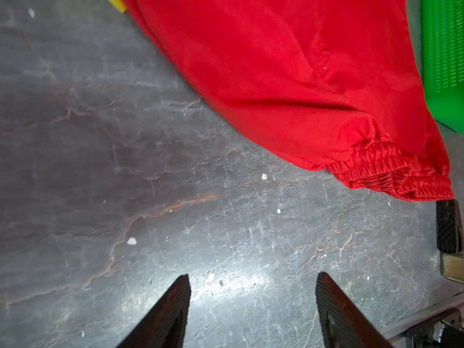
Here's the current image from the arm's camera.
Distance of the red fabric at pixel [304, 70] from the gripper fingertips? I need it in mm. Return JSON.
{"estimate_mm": 216}
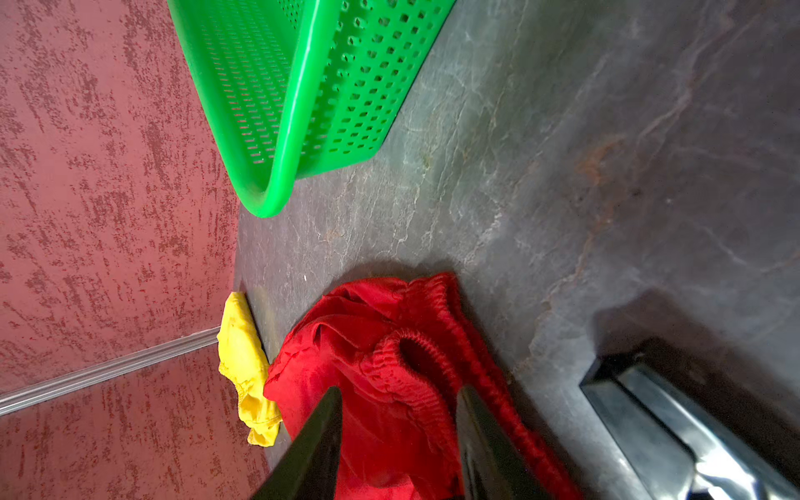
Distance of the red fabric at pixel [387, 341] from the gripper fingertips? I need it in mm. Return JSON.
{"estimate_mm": 89}
